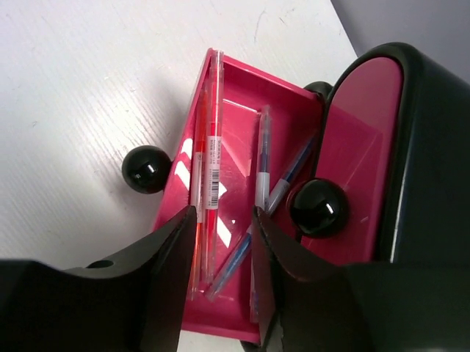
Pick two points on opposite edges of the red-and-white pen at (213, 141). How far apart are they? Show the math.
Actual size ≈ 15.3 cm
Opposite edges: (206, 282), (218, 51)
Size in pixels = sqrt((218 - 206)^2 + (282 - 51)^2) = 231 px
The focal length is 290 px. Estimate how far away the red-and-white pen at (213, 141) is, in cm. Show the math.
Distance = focal length * actual size / size in pixels = 290 * 15.3 / 231 = 19.2 cm
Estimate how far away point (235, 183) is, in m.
0.208
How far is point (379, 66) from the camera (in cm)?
14.8
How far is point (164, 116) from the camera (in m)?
0.267
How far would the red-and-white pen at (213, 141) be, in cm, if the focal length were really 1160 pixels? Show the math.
Distance = focal length * actual size / size in pixels = 1160 * 15.3 / 231 = 76.8 cm
